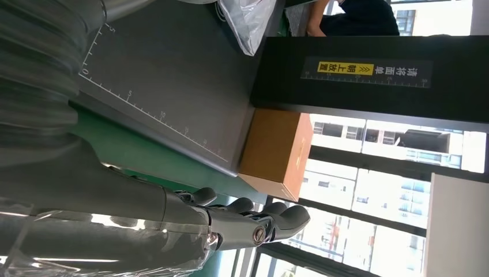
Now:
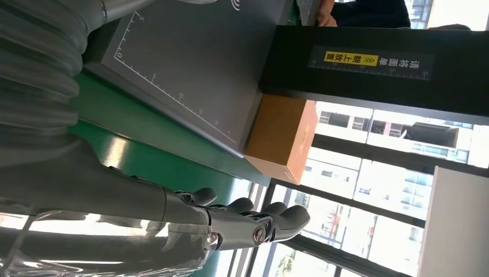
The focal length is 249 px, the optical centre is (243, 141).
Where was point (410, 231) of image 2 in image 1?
[411, 239]
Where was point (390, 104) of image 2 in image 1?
[390, 115]
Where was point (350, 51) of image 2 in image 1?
[344, 61]
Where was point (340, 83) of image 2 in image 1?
[335, 94]
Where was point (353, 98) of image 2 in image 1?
[350, 110]
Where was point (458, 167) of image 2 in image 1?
[453, 172]
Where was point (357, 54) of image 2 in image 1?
[352, 63]
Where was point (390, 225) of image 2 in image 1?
[390, 234]
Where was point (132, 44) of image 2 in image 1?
[100, 58]
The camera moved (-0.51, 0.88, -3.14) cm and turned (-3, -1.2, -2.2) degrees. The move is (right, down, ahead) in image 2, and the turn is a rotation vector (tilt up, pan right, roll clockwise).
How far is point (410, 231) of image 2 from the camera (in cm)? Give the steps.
Match in image 1: (411, 239)
Lens distortion: small
Corrected for the turn = (411, 239) rotated by (3, 1.2, 2.2) degrees = (412, 232)
Disparity in x = 412 - 410 = 2 px, too small to triangulate
Depth ≈ 252.6 cm
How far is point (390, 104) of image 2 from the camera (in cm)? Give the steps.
Match in image 1: (390, 115)
Lens distortion: small
Corrected for the turn = (390, 115) rotated by (3, 1.2, 2.2) degrees = (399, 107)
Disparity in x = 399 - 390 = 9 px, too small to triangulate
Depth ≈ 40.9 cm
